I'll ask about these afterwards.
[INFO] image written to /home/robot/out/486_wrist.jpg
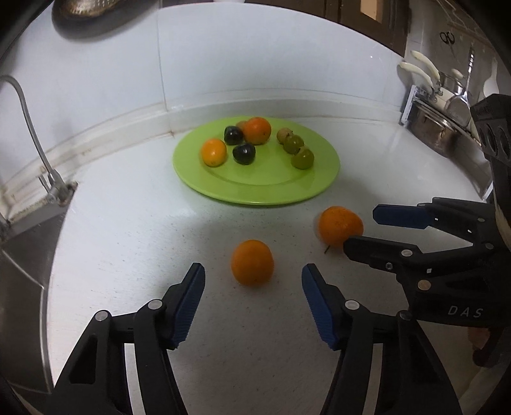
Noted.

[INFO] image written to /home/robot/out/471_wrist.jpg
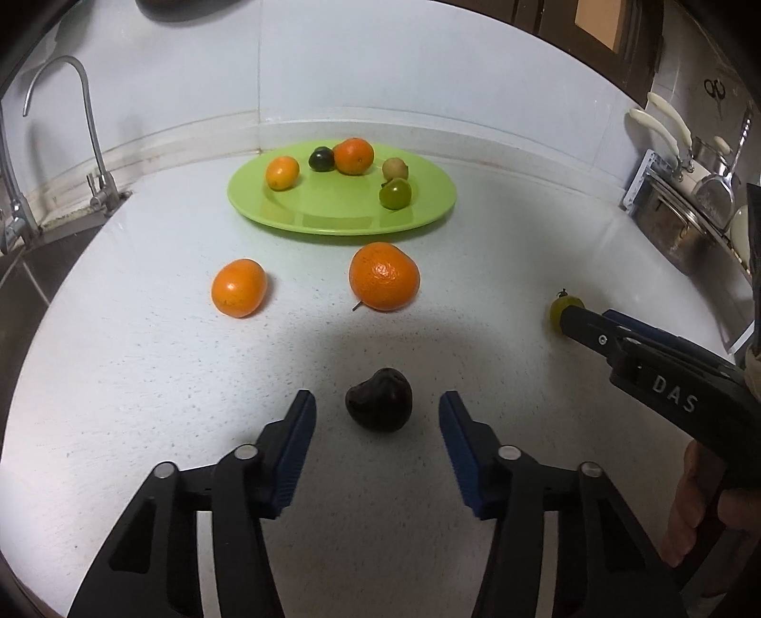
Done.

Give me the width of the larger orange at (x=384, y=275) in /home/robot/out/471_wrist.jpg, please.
about 40 mm
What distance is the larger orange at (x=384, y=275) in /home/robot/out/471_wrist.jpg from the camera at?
about 149 mm
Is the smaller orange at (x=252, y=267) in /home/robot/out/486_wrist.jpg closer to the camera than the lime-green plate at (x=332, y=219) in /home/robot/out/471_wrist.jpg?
yep
